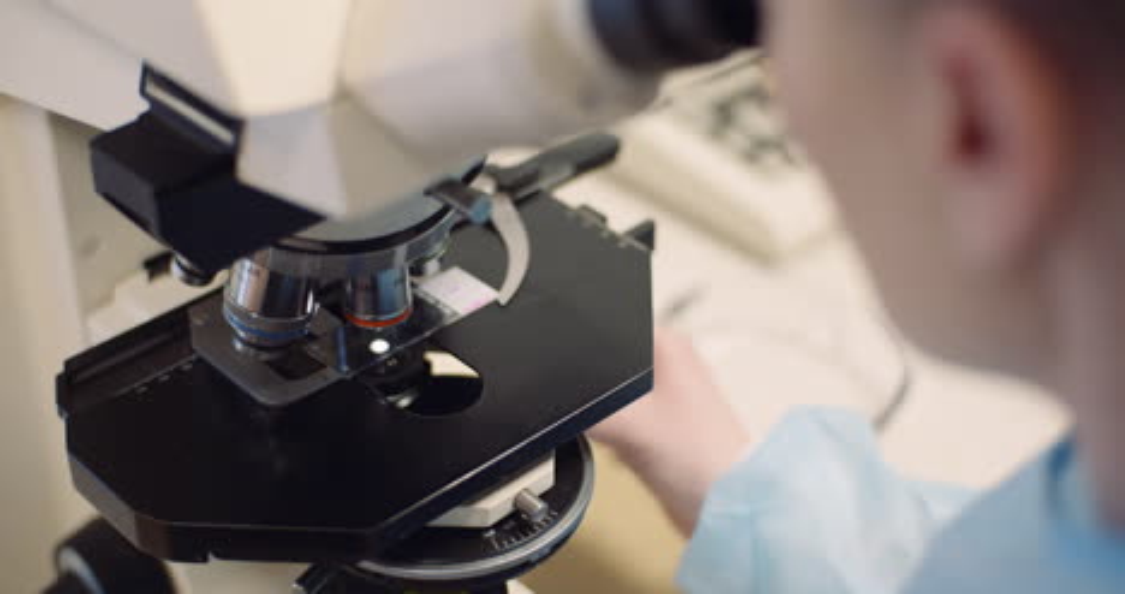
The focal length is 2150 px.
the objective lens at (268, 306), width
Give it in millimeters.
25
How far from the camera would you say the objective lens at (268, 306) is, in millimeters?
601
